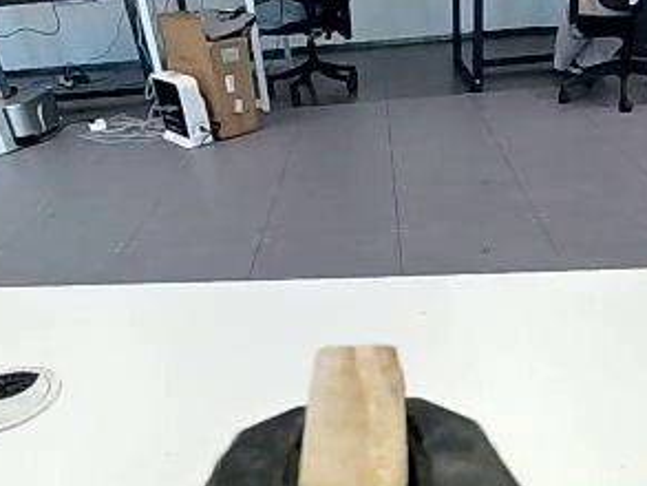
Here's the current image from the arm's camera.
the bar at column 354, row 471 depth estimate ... 0.072 m
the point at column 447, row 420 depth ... 0.080 m
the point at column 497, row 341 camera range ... 0.350 m
